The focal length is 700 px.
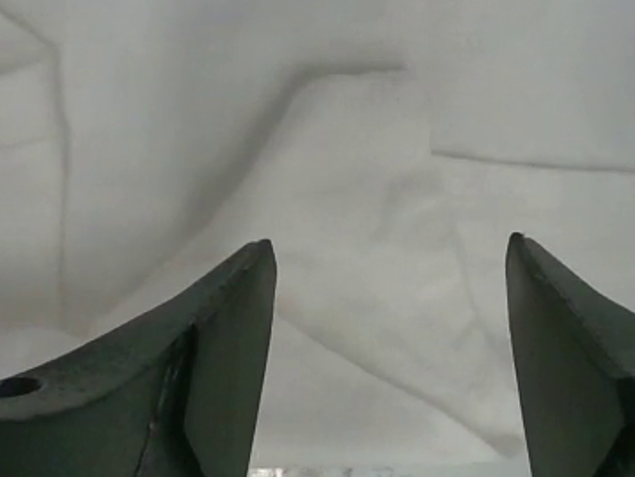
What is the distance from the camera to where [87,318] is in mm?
260

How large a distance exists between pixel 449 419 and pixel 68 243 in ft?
0.58

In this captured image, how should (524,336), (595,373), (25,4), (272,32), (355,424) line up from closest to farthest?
(595,373)
(524,336)
(25,4)
(272,32)
(355,424)

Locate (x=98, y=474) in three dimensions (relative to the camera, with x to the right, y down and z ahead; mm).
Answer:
(-19, 21, 66)

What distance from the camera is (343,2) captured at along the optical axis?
259 millimetres

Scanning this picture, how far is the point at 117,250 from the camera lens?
0.846 ft

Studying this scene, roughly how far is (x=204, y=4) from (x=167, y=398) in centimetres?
19.3

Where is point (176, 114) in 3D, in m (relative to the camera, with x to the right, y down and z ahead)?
(-0.050, -0.045, 0.252)

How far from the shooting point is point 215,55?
251mm

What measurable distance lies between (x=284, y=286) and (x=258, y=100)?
73mm

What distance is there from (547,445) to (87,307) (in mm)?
190

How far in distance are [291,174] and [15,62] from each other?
10.1 centimetres

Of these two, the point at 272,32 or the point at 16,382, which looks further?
the point at 272,32

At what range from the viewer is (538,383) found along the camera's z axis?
4.49 inches

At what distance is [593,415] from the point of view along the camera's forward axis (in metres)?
0.08

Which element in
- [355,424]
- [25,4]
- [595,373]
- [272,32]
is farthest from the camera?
[355,424]

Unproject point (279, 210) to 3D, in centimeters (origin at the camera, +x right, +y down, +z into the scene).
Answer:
(-1.4, -1.1, 27.0)

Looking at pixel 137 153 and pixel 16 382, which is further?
pixel 137 153

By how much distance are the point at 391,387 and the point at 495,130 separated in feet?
0.39

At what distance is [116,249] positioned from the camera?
257 mm

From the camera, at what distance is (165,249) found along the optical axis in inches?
10.32

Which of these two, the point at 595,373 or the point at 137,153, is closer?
the point at 595,373

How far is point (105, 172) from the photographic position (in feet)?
0.82
